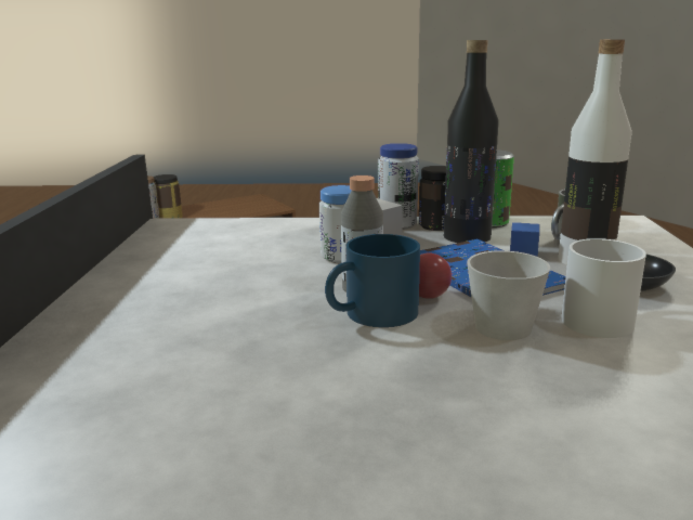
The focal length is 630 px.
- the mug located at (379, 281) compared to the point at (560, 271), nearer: mug located at (379, 281)
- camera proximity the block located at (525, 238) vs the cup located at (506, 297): cup
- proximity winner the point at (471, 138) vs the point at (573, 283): point at (573, 283)
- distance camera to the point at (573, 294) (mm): 684
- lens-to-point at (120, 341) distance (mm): 687
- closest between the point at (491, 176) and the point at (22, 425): point at (22, 425)
